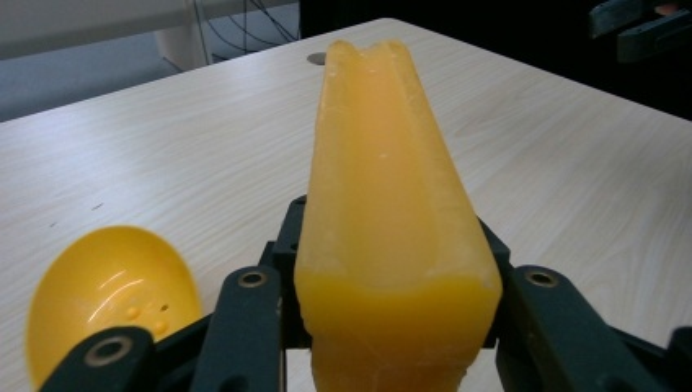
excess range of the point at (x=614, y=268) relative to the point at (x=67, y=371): 233 mm.
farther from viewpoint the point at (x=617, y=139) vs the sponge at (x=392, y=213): The point at (x=617, y=139).
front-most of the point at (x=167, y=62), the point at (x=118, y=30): The point at (x=118, y=30).
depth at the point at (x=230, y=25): 2098 mm.
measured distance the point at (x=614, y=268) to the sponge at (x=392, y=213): 302 mm.
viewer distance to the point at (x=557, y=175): 372 mm.
